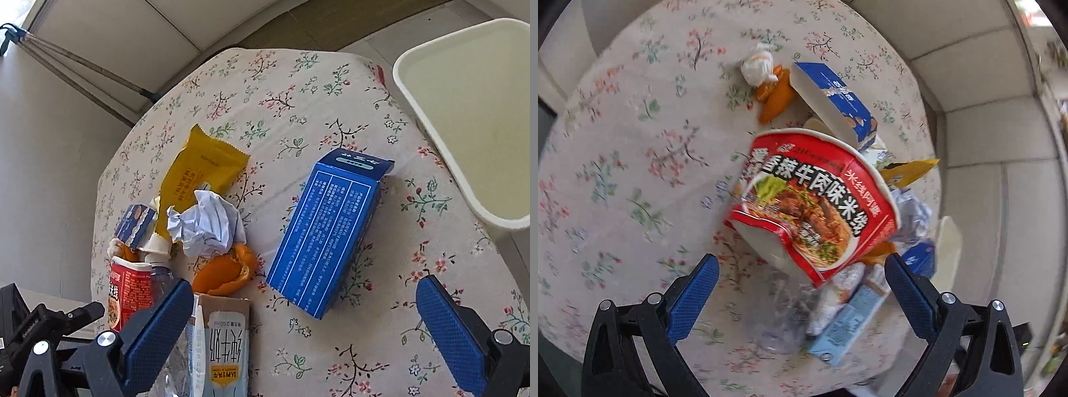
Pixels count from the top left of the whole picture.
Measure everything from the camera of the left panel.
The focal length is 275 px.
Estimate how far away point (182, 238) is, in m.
0.226
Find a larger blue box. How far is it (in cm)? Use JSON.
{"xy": [330, 231], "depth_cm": 20.2}
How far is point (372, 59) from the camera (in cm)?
63.0
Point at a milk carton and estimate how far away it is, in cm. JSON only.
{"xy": [220, 359], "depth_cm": 20.9}
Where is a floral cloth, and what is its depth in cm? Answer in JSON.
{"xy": [355, 377], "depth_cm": 19.3}
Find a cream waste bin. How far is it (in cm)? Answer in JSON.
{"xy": [510, 110], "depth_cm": 34.2}
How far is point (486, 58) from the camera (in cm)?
26.7
